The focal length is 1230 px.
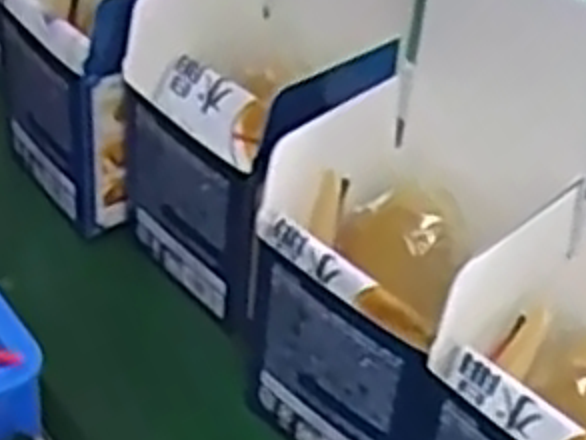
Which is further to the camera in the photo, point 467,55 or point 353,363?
point 467,55

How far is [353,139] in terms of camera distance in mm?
470

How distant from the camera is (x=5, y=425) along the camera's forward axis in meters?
0.448

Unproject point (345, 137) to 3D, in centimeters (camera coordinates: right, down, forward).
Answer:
(2.0, -3.1, 46.7)

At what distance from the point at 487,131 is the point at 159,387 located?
0.589 feet

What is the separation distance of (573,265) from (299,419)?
0.121m

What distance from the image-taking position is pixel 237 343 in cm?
52.4

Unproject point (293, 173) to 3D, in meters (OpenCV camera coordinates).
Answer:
(0.000, -0.017, 0.446)

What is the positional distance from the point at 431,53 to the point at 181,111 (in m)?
0.115

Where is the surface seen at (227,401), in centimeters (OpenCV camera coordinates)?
(-2.8, 7.7, 51.9)

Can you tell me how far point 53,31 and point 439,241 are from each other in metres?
0.192

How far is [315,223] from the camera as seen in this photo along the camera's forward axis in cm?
46.6

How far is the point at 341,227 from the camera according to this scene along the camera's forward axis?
0.476 m

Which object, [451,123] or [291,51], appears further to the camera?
[291,51]

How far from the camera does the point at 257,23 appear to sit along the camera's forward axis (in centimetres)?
55.9

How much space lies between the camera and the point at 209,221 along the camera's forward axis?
1.660 feet

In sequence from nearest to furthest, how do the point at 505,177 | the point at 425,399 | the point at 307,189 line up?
the point at 425,399
the point at 307,189
the point at 505,177

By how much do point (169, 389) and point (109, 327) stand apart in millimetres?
52

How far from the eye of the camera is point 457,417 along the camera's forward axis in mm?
404

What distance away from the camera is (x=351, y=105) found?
18.05 inches

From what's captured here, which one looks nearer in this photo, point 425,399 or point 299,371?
point 425,399

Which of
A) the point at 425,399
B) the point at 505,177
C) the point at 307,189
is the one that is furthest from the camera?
the point at 505,177

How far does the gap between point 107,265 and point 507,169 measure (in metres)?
0.190
